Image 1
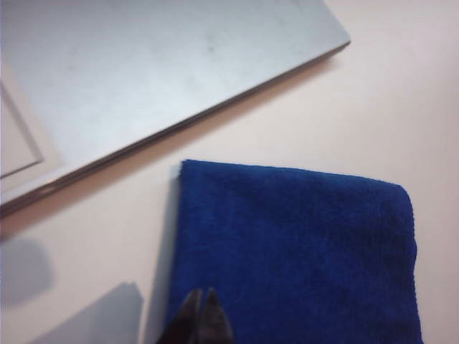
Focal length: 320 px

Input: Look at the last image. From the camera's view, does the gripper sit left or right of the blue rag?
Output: Left.
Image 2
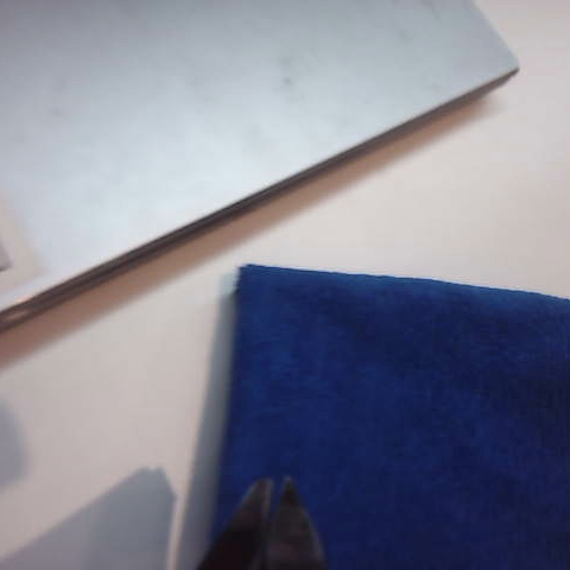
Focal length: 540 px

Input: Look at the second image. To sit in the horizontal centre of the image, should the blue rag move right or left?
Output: Left.
